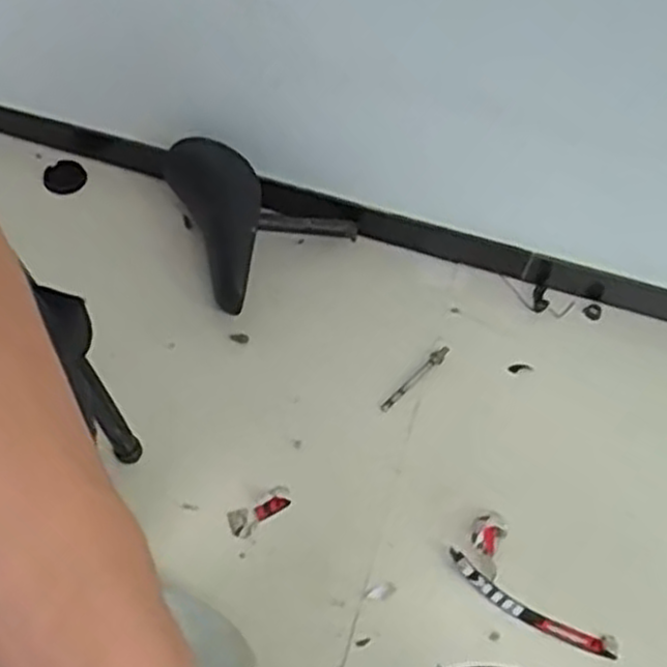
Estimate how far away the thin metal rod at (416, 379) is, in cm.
90.1
